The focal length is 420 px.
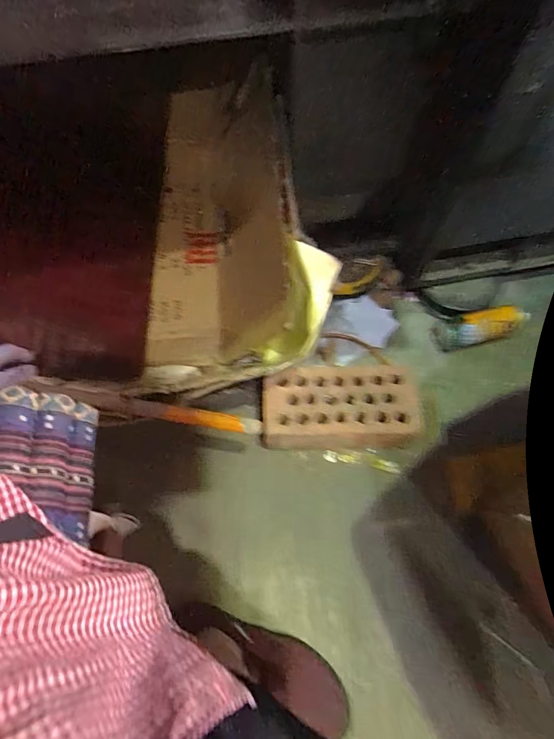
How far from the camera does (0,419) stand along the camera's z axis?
1.228 ft

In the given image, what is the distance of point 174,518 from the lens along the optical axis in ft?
2.107

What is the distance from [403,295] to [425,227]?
0.153 meters

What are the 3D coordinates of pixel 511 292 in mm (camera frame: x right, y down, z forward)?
(536, -176, 956)

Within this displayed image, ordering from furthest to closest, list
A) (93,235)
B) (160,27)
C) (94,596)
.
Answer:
(93,235)
(160,27)
(94,596)

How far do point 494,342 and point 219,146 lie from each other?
0.690 meters

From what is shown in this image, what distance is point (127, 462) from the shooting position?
0.664 metres

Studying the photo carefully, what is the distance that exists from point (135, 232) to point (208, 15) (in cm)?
35.3

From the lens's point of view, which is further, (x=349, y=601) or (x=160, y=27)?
(x=349, y=601)

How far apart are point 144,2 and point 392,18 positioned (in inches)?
12.34

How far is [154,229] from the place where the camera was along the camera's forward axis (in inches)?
29.85

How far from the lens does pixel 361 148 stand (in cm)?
77.6

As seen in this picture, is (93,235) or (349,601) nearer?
(349,601)

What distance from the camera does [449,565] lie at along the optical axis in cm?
64.8

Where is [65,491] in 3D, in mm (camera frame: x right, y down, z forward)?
(-197, 113, 388)

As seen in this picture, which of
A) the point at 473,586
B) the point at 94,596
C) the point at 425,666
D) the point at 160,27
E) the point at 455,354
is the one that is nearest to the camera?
the point at 94,596

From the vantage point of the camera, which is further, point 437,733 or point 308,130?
point 308,130

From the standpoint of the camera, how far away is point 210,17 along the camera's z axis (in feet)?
1.646

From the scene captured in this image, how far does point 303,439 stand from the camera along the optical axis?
2.083ft

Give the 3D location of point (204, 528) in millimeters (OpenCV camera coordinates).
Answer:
(-112, 243, 641)

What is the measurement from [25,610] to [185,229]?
0.660 meters

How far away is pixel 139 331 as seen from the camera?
74.8 cm

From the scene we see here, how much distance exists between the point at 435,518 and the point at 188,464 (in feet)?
1.330
